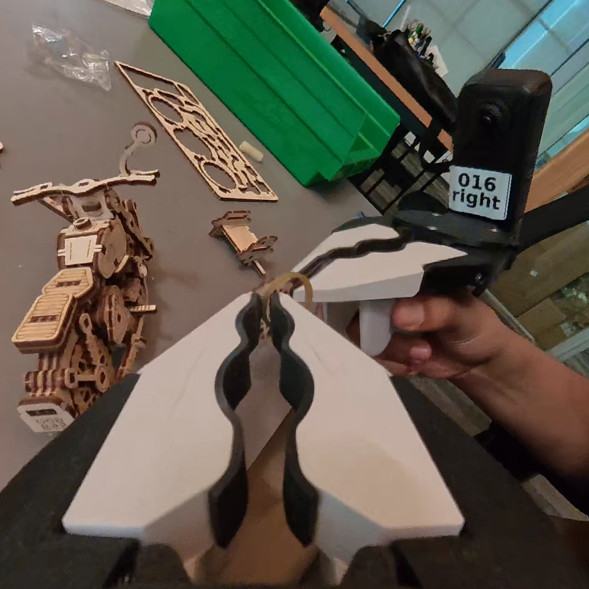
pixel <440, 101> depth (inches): 60.9
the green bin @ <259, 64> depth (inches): 18.6
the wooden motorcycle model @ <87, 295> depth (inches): 5.9
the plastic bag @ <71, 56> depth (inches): 13.1
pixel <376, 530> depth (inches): 2.4
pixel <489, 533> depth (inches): 2.4
